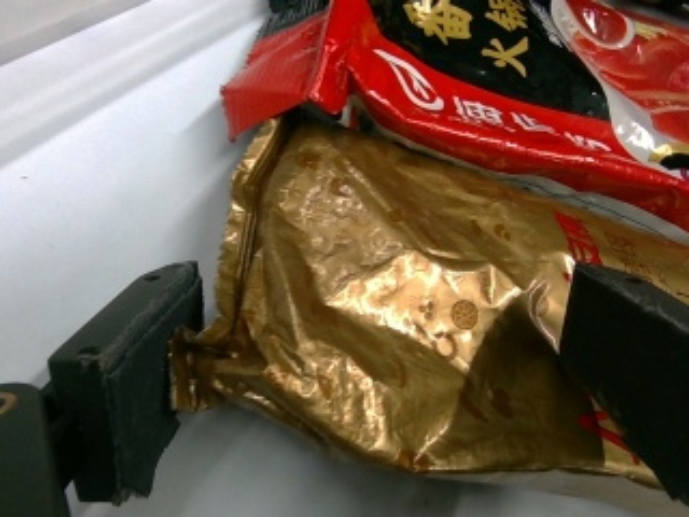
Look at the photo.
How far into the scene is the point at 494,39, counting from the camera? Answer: Approximately 16.9 centimeters.
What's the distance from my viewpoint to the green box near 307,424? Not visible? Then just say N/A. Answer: N/A
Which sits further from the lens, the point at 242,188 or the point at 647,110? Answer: Probably the point at 647,110.
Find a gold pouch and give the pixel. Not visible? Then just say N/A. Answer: 392,324
